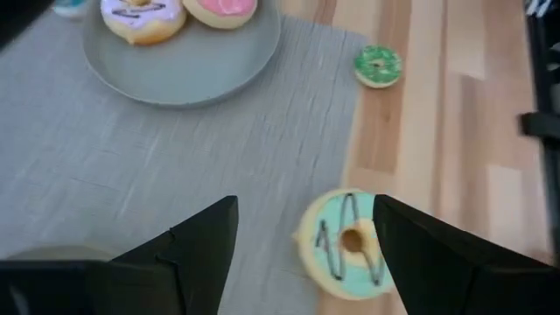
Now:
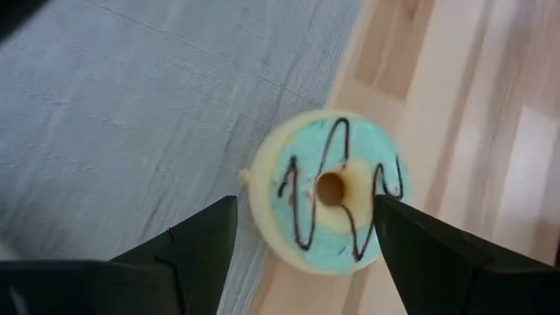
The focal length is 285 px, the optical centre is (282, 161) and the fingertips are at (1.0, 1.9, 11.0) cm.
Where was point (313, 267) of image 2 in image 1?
[347, 292]
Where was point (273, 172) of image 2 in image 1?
[311, 232]
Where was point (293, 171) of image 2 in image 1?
[324, 229]
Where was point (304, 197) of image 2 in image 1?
[333, 246]
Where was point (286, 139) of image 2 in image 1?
[317, 210]
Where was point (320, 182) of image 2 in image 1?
[343, 236]
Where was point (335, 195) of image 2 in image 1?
[356, 245]
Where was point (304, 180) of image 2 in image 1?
[331, 234]
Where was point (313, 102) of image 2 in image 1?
[332, 185]
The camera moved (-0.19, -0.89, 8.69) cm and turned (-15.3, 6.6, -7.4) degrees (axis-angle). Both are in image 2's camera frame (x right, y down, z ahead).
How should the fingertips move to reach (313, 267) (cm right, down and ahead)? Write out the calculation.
Same point in image 1: (347, 292)
Lens distortion: small
Without the rotation = (347, 292) rotated by (15.3, -6.6, 7.4) degrees = (298, 211)
Shift in y = 211 - 267 = -56 px
Pixels from centre = 211 - 161 = 50 px
Depth = (focal length × move down - pixels from centre × move ahead) / shift = (285 × (-0.89) - 50 × 8.69) / (-56) = (-253.65 - 434.5) / (-56) = -688.15 / (-56) = 12.3 cm
Right of the camera = (x - centre x) × depth / focal length = (313 - 282) × 12.3 / 285 = 1.3 cm
Down from the camera = (y - centre y) × depth / focal length = (267 - 161) × 12.3 / 285 = 4.6 cm
Offset = (right, down, depth) - fingertips = (1.3, 4.6, 12.3) - (1.0, 1.9, 11.0) = (0.3, 2.7, 1.3) cm
Between the fingers? no
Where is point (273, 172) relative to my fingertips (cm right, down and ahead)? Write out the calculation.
Same point in image 1: (311, 232)
Lens distortion: small
Without the rotation = (311, 232) rotated by (15.3, -6.6, 7.4) degrees = (273, 155)
Shift in y = 155 - 172 = -17 px
Pixels from centre = 155 - 161 = -6 px
Depth = (focal length × move down - pixels from centre × move ahead) / shift = (285 × (-0.89) - (-6) × 8.69) / (-17) = (-253.65 - (-52.14)) / (-17) = -201.51 / (-17) = 11.9 cm
Right of the camera = (x - centre x) × depth / focal length = (273 - 282) × 11.9 / 285 = -0.4 cm
Down from the camera = (y - centre y) × depth / focal length = (172 - 161) × 11.9 / 285 = 0.5 cm
Offset = (right, down, depth) - fingertips = (-0.4, 0.5, 11.9) - (1.0, 1.9, 11.0) = (-1.4, -1.4, 0.9) cm
Between the fingers? maybe
